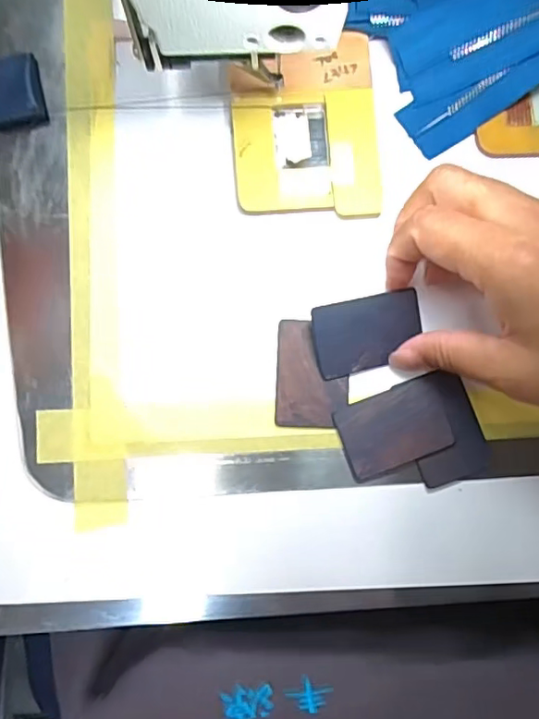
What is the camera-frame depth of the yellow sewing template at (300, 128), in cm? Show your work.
Edges: (343, 32), (343, 218)
Physical size across the line of sight: about 9.3 cm
Apparent size = 218 - 32 = 186 px
Focal length: about 560 px
Distance = focal length * physical size / apparent size = 560 * 9.3 / 186 = 28.0 cm
